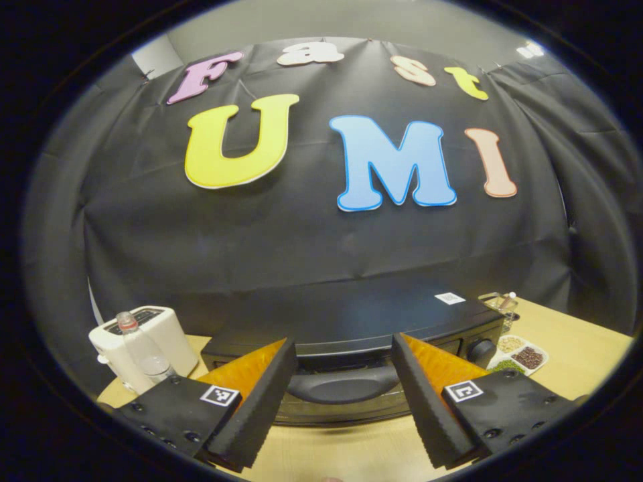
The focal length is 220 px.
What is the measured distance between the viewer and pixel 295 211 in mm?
520

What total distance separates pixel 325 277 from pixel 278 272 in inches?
4.65

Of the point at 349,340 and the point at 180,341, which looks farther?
the point at 180,341

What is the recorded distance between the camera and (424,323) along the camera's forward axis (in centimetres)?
20.2

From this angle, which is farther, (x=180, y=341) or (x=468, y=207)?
(x=468, y=207)

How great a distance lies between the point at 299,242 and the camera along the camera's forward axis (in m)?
0.523

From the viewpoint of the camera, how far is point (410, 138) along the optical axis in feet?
1.747

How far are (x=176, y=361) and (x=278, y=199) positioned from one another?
49.5 cm

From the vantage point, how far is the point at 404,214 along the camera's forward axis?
0.528 meters

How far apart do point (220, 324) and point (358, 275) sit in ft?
1.371

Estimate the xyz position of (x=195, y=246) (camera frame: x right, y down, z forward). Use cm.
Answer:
(-33.7, 1.5, 50.3)

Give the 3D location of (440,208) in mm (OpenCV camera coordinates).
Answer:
(333, -107, 532)

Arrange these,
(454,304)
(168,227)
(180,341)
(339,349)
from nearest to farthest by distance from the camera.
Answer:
(339,349) < (454,304) < (180,341) < (168,227)

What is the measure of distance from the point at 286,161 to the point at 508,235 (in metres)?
0.781

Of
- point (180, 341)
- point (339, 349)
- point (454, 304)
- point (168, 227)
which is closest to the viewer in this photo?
point (339, 349)

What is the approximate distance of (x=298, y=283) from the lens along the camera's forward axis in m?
0.524

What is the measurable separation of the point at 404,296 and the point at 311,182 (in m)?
0.378

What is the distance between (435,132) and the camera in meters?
0.538

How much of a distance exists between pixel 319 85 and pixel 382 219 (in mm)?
545

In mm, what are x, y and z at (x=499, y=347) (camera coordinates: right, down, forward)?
(376, 259, 282)

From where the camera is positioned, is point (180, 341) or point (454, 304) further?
point (180, 341)

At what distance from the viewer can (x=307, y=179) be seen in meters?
0.521

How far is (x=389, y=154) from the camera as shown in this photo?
528mm
